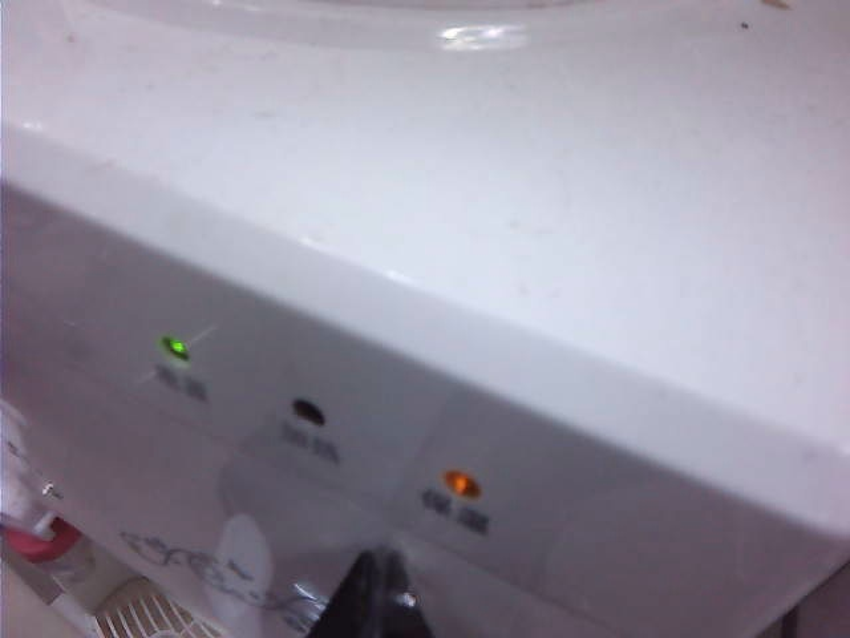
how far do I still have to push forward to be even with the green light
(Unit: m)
0.014 metres.

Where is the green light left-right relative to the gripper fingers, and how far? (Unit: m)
0.030 metres left.

